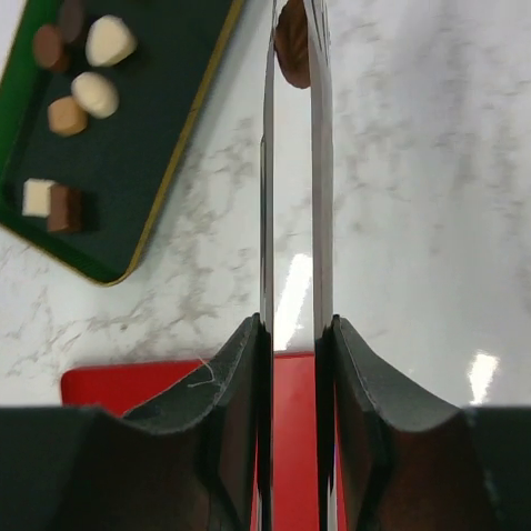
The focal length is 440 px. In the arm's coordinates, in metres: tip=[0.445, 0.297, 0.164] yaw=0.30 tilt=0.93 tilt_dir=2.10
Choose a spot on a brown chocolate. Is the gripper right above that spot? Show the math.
Brown chocolate: pixel (66, 199)
Where the gripper would land: (362, 304)
Offset right in the picture ~ -0.226 m
Offset up in the picture ~ 0.079 m
Picture right, in the arm's axes = (cos(yaw), sin(yaw)) = (cos(0.30), sin(0.30)) = (0.955, 0.296)
Picture up, in the arm's axes = (-sin(yaw), cos(yaw)) = (-0.296, 0.955)
Move = offset right * picture right + offset up * picture up = -0.226 * (0.955, 0.296) + 0.079 * (-0.296, 0.955) = (-0.239, 0.009) m
New position = tip + move = (0.445, 0.297) + (-0.239, 0.009) = (0.206, 0.306) m
Length of the move = sqrt((-0.239)**2 + 0.009**2) = 0.239 m
Lined up (within 0.02 m)? 0.239 >= 0.02, so no
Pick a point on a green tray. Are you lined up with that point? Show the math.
Green tray: pixel (122, 160)
Where the gripper would land: (362, 304)
Offset right in the picture ~ -0.187 m
Offset up in the picture ~ 0.111 m
Picture right, in the arm's axes = (cos(yaw), sin(yaw)) = (cos(0.30), sin(0.30)) = (0.955, 0.296)
Picture up, in the arm's axes = (-sin(yaw), cos(yaw)) = (-0.296, 0.955)
Move = offset right * picture right + offset up * picture up = -0.187 * (0.955, 0.296) + 0.111 * (-0.296, 0.955) = (-0.211, 0.051) m
New position = tip + move = (0.445, 0.297) + (-0.211, 0.051) = (0.234, 0.348) m
Length of the move = sqrt((-0.211)**2 + 0.051**2) = 0.217 m
Lined up (within 0.02 m)? 0.217 >= 0.02, so no
